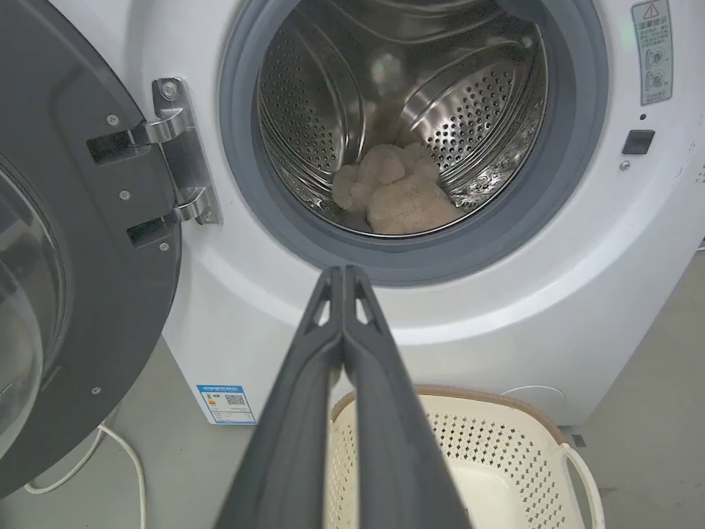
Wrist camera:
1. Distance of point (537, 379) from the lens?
0.493 meters.
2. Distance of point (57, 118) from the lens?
0.233 meters.
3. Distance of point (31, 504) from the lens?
0.542 meters.
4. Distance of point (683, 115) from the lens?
0.290 meters.
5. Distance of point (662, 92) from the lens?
0.286 meters.
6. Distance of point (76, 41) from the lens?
0.229 meters.
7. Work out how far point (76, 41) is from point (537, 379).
0.594 meters.
